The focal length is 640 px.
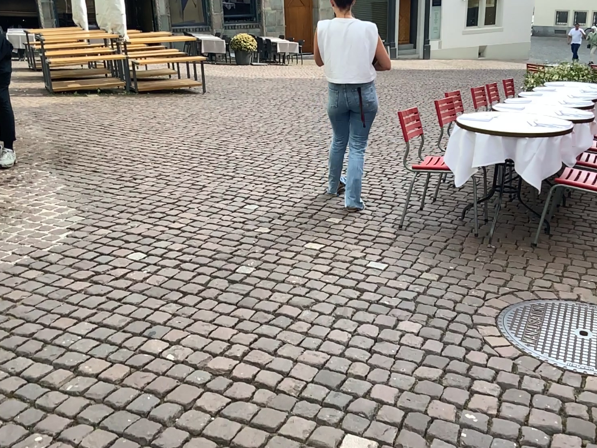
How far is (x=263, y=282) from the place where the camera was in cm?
328

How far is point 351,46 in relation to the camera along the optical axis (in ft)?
13.9

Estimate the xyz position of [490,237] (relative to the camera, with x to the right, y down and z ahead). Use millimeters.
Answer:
(1242, 84, 4147)

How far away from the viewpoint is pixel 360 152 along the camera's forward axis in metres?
4.61

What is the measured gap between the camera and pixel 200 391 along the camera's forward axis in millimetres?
2325

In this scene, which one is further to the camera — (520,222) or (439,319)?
(520,222)

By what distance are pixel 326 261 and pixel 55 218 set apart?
183 cm

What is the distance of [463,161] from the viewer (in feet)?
13.0

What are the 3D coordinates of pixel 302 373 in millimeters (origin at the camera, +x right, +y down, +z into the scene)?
(18, 567, 2469)

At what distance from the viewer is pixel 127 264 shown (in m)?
3.45

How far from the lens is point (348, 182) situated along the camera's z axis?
15.4ft

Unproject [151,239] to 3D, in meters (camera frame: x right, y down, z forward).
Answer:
(-0.87, 0.09, 3.83)

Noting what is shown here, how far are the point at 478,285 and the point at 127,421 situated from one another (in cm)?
195

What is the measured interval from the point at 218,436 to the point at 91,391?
0.53 m

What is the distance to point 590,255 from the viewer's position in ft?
12.7

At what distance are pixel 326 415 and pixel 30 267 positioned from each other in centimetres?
194

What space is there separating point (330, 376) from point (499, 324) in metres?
0.92

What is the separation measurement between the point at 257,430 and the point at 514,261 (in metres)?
2.16

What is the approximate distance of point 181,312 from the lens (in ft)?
9.59
